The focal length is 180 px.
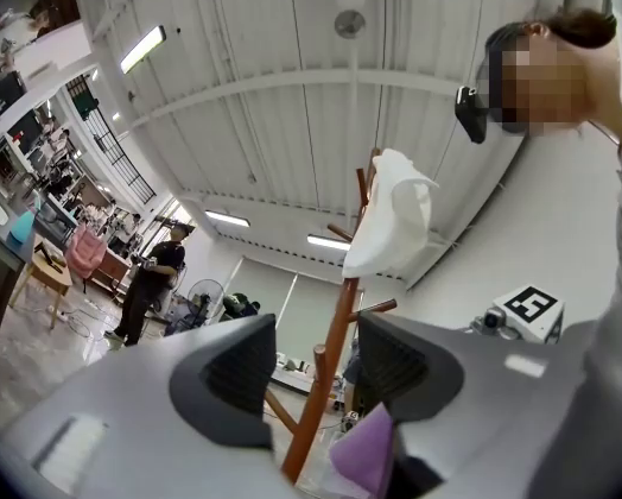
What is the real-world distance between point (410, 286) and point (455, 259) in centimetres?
157.1

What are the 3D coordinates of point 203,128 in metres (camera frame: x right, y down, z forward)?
(-1.560, -1.667, 1.999)

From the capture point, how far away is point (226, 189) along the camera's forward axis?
3086 mm

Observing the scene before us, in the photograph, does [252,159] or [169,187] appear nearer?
[252,159]

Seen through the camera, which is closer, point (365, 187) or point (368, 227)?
point (368, 227)

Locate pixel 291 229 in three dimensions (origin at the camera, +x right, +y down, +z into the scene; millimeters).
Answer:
(-387, -383, 3494)

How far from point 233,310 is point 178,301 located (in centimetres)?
219.5

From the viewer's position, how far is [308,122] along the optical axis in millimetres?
1579

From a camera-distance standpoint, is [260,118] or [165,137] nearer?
[260,118]

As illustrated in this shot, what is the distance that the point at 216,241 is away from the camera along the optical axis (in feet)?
16.515

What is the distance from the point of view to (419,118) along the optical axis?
1.184 m

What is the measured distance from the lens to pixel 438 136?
4.082 feet

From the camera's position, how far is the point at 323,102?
1349 millimetres

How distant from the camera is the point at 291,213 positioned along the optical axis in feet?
9.406

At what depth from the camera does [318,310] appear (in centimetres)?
401.8

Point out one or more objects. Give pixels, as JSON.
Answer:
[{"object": "reddish-brown pole", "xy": [318, 412]}, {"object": "cloth", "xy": [366, 455]}]

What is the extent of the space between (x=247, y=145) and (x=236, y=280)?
11.471ft

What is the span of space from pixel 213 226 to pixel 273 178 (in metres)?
3.142
